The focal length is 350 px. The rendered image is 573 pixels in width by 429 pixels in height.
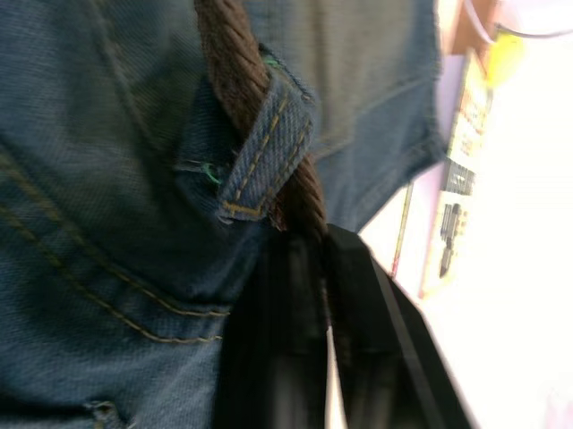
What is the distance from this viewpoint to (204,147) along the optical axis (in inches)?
3.18

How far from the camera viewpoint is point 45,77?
7.9 centimetres

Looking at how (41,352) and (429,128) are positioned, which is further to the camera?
(429,128)

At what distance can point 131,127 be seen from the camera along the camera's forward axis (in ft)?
0.308

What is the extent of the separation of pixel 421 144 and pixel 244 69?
299mm

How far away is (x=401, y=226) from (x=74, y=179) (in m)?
0.367

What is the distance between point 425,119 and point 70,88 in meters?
0.309

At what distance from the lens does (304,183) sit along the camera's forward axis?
0.080 metres

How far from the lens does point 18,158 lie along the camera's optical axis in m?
0.075

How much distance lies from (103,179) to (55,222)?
0.015 meters

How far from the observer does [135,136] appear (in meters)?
0.094

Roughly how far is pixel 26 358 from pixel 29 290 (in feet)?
0.046

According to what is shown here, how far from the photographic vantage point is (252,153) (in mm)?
72

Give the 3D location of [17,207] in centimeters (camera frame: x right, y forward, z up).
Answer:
(-5.8, 7.4, 0.1)

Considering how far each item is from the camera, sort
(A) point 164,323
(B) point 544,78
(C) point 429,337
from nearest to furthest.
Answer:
(C) point 429,337
(A) point 164,323
(B) point 544,78

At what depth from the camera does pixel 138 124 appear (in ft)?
0.312

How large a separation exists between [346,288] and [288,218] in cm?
2.4

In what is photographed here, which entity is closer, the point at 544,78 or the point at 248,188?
the point at 248,188

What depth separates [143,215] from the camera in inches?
3.66

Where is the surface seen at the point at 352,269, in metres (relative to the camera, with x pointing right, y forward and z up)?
(0.014, 0.071, -0.012)

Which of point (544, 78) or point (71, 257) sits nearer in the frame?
point (71, 257)

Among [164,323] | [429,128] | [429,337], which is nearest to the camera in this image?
[429,337]

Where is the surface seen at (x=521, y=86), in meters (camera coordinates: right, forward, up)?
(0.333, 0.484, 0.177)
